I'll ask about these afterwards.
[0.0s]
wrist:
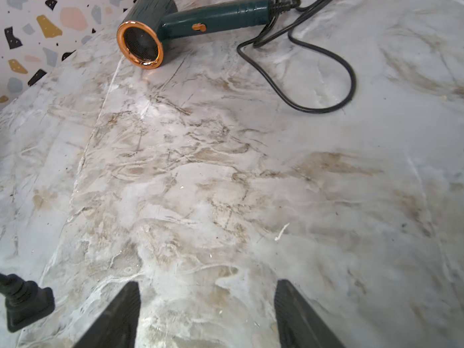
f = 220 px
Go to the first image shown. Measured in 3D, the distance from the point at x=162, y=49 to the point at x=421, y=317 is 39 centimeters.
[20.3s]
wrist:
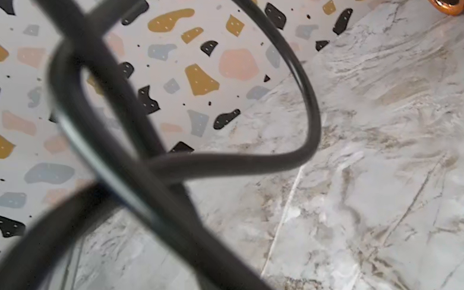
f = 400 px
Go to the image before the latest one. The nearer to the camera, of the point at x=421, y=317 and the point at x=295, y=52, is the point at x=421, y=317.
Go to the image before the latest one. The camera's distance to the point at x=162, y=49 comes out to 33 centimeters.
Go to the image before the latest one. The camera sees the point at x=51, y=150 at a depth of 33 centimeters.
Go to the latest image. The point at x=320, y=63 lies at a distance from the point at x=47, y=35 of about 37 centimeters.
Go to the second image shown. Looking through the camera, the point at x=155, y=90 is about 67 centimeters away.
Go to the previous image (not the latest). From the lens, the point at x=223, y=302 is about 18 centimeters away.
